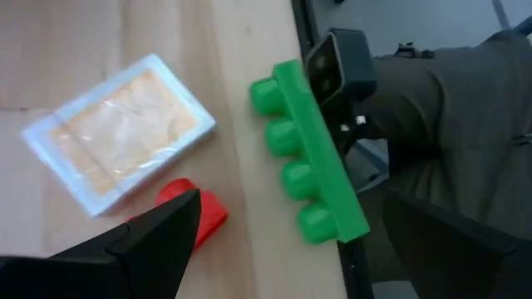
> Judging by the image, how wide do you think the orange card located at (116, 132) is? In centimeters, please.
approx. 9.3 centimeters
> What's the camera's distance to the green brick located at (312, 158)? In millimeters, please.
approx. 176 millimeters
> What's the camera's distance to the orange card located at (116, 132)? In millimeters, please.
approx. 168 millimeters
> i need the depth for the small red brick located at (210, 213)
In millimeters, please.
approx. 165 millimeters
